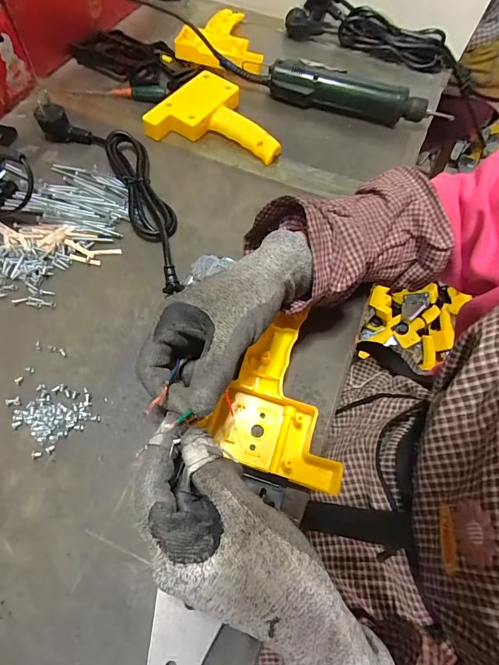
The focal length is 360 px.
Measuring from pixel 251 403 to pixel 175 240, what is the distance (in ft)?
0.66

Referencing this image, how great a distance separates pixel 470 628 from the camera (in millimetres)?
253

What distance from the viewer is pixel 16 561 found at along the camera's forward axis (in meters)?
0.24

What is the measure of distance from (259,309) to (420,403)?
0.888 ft

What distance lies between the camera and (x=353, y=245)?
0.925 ft

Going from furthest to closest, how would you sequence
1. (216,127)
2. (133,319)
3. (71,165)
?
1. (216,127)
2. (71,165)
3. (133,319)

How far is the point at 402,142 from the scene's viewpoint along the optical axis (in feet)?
1.66

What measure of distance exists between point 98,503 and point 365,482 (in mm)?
270

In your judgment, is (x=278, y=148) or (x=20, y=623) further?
(x=278, y=148)

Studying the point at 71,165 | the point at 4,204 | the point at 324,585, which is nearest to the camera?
the point at 324,585

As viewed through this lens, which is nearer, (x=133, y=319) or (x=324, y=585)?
(x=324, y=585)

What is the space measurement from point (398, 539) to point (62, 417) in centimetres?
33.2

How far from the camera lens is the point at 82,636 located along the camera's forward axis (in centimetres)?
22.7

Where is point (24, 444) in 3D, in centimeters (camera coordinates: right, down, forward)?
(-18.0, 8.9, 27.7)

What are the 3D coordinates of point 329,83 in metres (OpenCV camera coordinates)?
(0.105, -0.330, 0.484)

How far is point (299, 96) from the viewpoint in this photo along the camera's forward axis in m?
0.50

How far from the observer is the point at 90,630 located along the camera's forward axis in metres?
0.23

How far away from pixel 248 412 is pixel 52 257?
251mm

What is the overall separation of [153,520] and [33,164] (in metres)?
0.42

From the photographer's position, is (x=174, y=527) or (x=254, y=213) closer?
(x=174, y=527)

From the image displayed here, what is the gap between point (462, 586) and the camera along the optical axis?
9.65 inches

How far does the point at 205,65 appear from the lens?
1.723 feet

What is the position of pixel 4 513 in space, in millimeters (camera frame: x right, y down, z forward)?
(-182, 134, 256)
